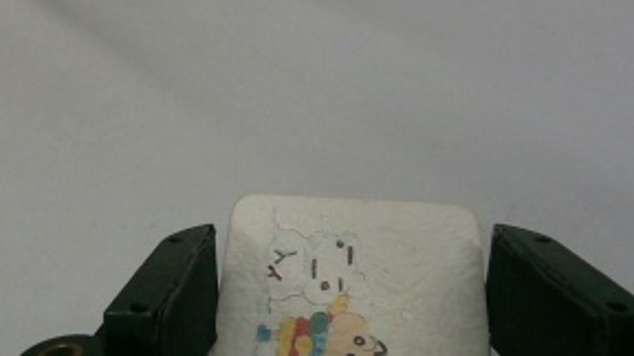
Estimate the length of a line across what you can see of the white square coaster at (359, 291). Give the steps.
Real span: about 5.0 cm
Edges: (217, 324), (487, 342)
Span in pixels = sqrt((487 - 217)^2 + (342 - 324)^2) = 271 px
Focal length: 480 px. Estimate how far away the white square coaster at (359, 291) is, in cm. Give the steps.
Distance = focal length * real span / span in pixels = 480 * 5.0 / 271 = 8.9 cm
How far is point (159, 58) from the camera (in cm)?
18.3
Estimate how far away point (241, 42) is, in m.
0.19
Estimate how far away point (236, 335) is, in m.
0.09
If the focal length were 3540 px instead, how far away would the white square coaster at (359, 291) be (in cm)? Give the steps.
Distance = focal length * real span / span in pixels = 3540 * 5.0 / 271 = 65.3 cm
